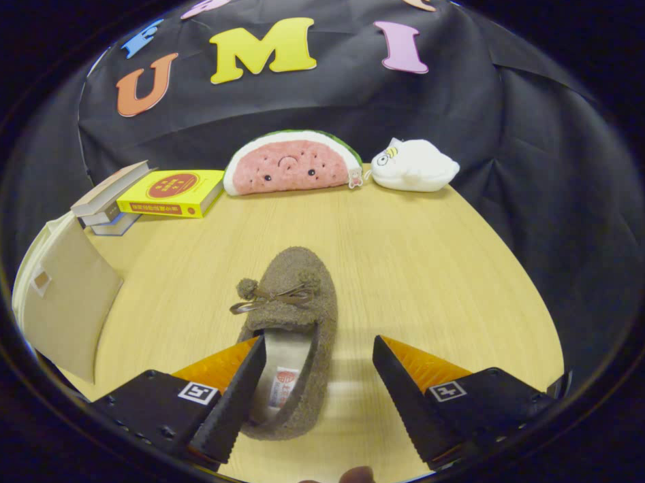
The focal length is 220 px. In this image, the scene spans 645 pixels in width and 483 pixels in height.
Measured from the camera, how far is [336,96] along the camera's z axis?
1.827 feet

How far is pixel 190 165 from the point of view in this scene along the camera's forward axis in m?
0.666

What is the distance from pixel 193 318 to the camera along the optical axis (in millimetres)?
221

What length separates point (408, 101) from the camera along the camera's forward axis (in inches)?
21.86

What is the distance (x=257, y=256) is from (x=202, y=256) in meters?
0.095

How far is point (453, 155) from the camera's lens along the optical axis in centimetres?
66.8

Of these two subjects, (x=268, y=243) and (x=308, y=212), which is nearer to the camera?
(x=268, y=243)

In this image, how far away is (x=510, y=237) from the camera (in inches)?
23.12

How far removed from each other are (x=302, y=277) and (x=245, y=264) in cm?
13.2

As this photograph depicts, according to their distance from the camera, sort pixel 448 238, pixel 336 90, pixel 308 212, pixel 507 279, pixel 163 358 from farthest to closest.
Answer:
pixel 336 90 > pixel 308 212 > pixel 448 238 > pixel 507 279 > pixel 163 358

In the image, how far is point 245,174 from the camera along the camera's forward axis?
1.376 feet

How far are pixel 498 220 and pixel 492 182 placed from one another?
0.565 ft

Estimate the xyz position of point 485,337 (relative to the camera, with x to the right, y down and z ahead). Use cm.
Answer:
(19.9, 13.4, 18.6)

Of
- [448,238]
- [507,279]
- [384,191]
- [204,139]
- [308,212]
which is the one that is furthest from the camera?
[204,139]

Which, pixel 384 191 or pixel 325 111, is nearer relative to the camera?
pixel 384 191

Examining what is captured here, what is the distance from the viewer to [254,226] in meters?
0.364

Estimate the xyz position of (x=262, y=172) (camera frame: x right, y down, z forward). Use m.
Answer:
(-0.122, -0.161, 0.416)

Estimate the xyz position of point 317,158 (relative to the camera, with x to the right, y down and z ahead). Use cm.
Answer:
(-1.0, -19.3, 41.5)

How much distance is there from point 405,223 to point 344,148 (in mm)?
224

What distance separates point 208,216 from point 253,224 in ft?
0.371

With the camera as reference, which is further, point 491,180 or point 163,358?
point 491,180

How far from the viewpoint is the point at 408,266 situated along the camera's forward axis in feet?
0.941

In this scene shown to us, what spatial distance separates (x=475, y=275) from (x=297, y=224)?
301 millimetres
